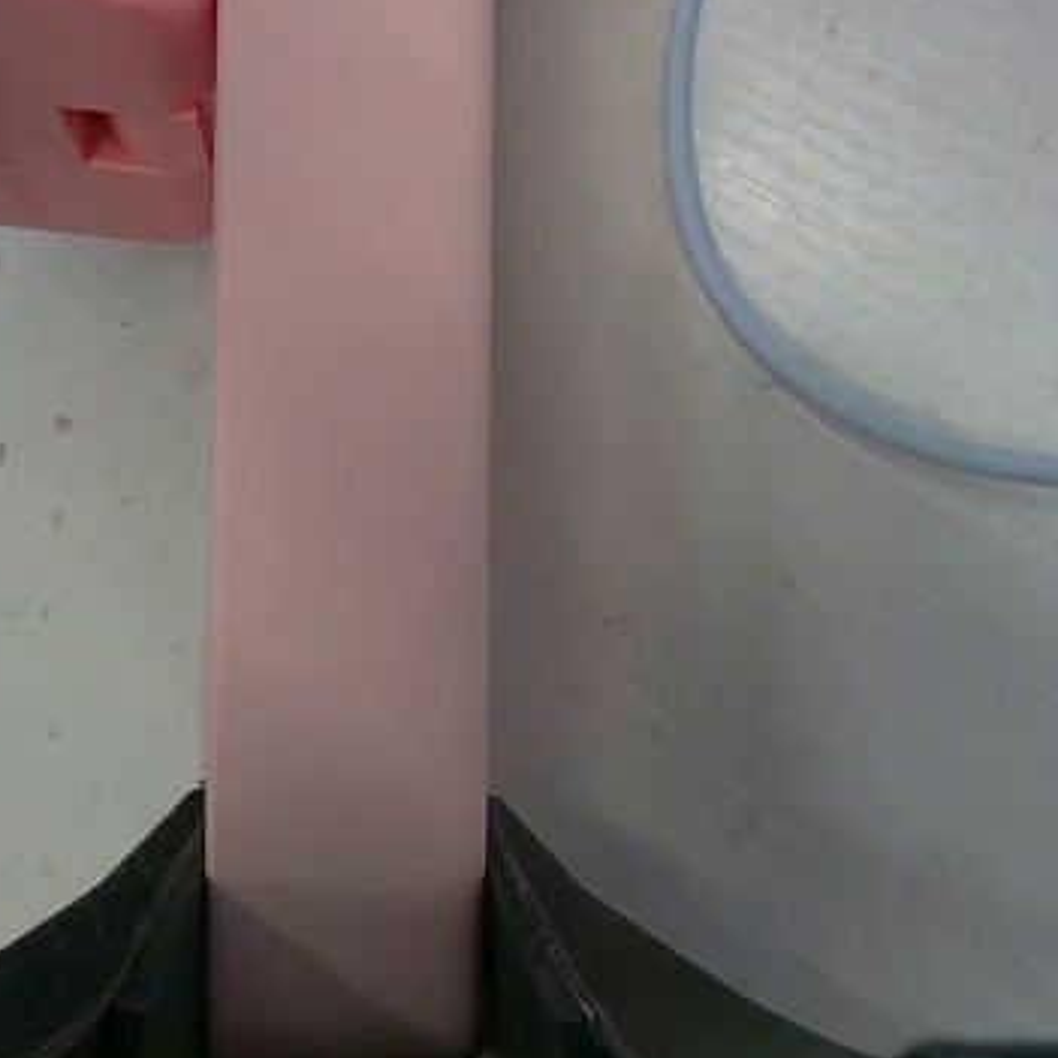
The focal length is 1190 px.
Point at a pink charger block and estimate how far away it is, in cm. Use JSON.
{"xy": [58, 55], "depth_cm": 11.7}
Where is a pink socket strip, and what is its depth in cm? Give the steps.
Location: (354, 40)
Edge pixels: (216, 508), (487, 510)
Size in pixels = √((487 - 216)² + (510 - 508)²) = 271 px
Actual size ≈ 2.6 cm
Distance = focal length · actual size / size in pixels = 1190 · 2.6 / 271 = 11.4 cm
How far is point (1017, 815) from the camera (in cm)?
12.8
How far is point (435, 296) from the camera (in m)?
0.112
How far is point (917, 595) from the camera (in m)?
0.133
